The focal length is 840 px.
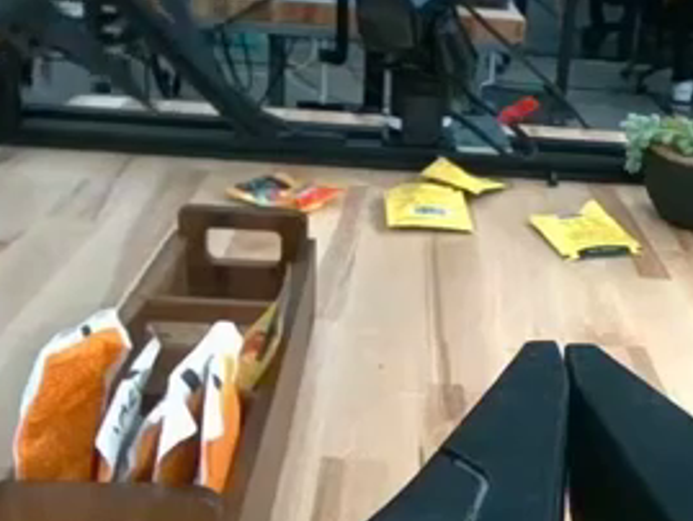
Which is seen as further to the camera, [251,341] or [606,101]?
[606,101]

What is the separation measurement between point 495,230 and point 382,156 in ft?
0.545

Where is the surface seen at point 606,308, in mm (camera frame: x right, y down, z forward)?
(167, 31, 520)

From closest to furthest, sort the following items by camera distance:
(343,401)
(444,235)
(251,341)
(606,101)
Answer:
1. (251,341)
2. (343,401)
3. (444,235)
4. (606,101)

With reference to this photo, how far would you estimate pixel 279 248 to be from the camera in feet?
1.688

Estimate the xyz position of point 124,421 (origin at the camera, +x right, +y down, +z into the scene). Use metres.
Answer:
(-0.066, 0.049, 0.273)

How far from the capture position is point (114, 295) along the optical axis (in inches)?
20.86

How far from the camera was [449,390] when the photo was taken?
43.4 centimetres

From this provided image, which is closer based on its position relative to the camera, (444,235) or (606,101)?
(444,235)

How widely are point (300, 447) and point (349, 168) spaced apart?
0.394m

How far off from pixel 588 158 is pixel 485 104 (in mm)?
107

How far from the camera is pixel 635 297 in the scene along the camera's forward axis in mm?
531

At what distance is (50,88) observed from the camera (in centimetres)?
85.0

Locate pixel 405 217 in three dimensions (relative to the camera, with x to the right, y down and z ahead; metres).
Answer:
(0.046, -0.032, 0.636)

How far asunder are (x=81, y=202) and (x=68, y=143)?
0.454 ft

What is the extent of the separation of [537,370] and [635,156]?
0.654 m

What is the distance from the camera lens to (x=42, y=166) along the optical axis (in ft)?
2.411

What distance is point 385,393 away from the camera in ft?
1.419

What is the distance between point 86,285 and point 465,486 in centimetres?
49.9

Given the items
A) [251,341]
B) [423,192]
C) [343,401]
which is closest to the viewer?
[251,341]

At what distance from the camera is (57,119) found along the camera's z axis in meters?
0.813

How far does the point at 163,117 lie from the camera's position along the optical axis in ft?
2.672

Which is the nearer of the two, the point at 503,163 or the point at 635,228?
the point at 635,228
